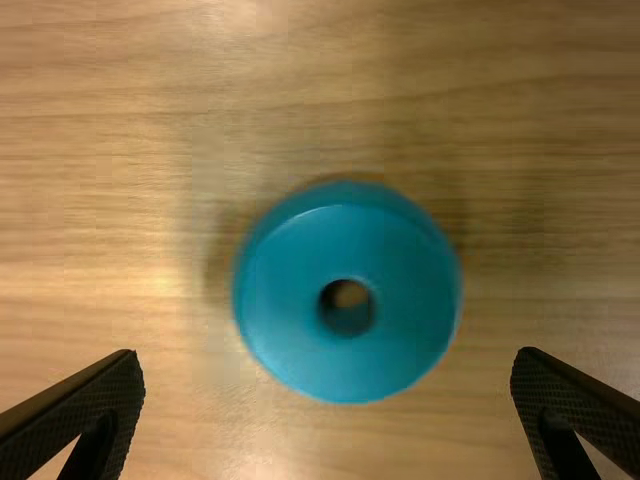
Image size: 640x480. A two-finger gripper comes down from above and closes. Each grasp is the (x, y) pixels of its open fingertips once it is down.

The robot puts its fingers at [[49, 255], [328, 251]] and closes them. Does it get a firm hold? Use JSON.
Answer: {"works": false, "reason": "finger_hits_object"}

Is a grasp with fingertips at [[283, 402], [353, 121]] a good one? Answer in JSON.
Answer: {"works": true}

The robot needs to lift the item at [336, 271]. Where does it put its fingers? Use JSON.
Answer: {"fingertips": [[203, 287], [489, 283]]}

